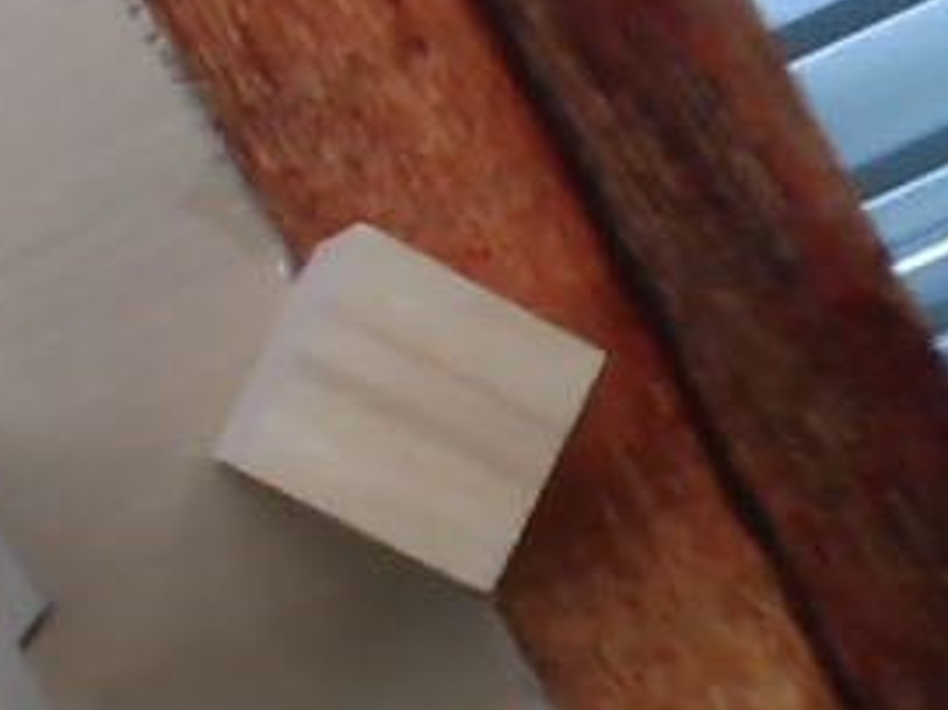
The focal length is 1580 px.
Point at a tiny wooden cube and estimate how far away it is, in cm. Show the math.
Pixel: (414, 396)
Edge pixels: (350, 526), (471, 285)
Size in the image = sqrt((471 - 350)^2 + (526 - 285)^2) = 270 px
True size: about 5.6 cm
Depth = focal length * true size / size in the image = 1580 * 5.6 / 270 = 32.8 cm
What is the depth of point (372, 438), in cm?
32.9
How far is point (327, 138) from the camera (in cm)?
39.0
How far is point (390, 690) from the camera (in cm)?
39.3
